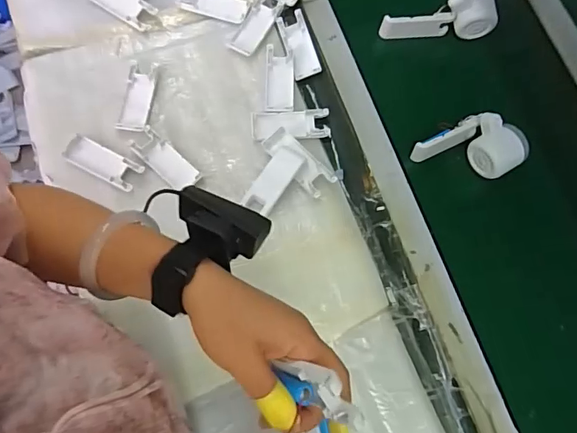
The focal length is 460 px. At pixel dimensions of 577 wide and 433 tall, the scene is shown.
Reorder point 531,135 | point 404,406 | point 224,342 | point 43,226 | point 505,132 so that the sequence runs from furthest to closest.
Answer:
point 531,135 > point 505,132 > point 404,406 > point 43,226 > point 224,342

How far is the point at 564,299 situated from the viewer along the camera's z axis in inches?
23.60

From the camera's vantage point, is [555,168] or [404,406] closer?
[404,406]

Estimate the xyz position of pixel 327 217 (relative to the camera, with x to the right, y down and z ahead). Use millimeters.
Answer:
(50, 1, 595)

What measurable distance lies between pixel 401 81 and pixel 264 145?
33.4cm

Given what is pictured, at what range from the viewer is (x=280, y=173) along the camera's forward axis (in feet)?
1.969

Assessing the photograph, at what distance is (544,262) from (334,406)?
1.452 feet

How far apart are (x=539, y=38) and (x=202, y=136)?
0.566m

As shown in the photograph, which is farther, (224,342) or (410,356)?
(410,356)

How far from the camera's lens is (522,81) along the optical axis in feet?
2.577

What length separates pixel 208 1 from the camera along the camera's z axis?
2.221ft

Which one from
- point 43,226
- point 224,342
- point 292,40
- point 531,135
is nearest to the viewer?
point 224,342

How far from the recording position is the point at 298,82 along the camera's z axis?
2.122ft

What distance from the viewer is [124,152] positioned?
1.975 ft

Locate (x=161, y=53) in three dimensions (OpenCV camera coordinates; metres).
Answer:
(-0.180, -0.231, 0.649)

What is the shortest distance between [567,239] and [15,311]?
609 mm

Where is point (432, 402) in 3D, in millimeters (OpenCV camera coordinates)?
(170, 220, 551)

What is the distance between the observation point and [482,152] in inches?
24.13

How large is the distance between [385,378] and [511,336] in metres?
0.204

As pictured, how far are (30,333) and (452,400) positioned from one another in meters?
0.475

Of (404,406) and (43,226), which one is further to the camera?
(404,406)

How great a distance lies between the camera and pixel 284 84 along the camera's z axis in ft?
2.103

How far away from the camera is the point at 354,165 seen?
0.624 m
